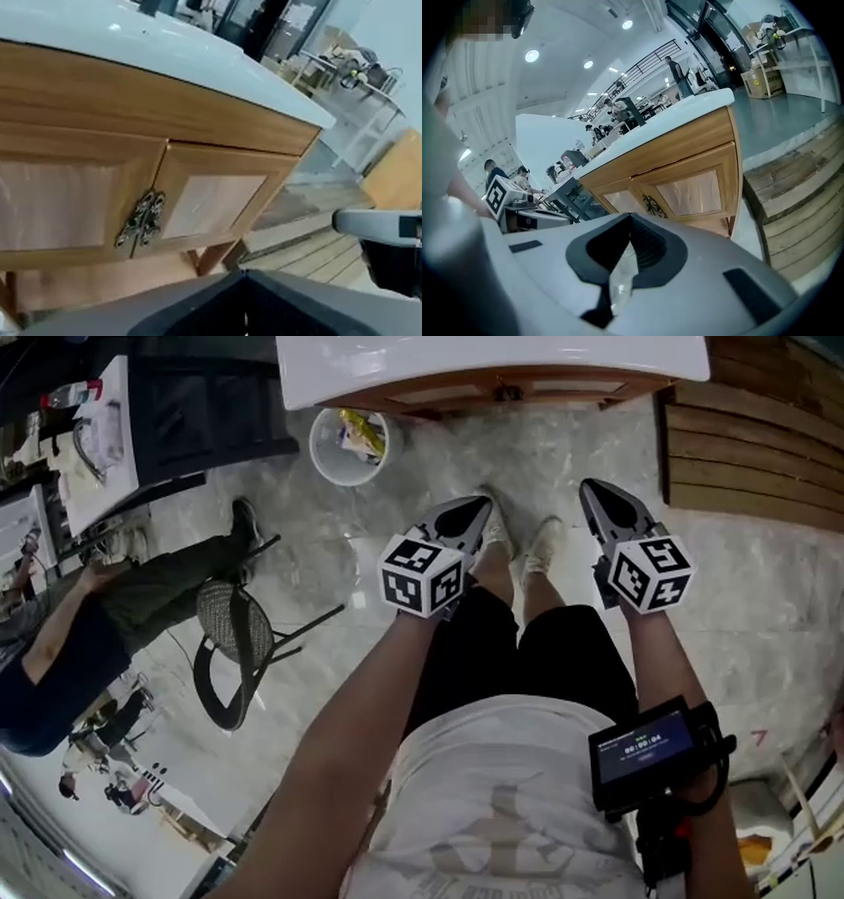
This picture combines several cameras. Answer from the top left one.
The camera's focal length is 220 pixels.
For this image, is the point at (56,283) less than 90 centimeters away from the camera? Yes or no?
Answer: yes
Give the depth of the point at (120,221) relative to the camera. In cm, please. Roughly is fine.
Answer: 33 centimeters
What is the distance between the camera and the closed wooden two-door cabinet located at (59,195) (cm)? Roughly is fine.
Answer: 26 centimeters
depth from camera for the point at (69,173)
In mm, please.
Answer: 241 millimeters
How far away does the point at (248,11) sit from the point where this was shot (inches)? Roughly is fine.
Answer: 151 inches
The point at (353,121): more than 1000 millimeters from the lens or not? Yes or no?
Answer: yes
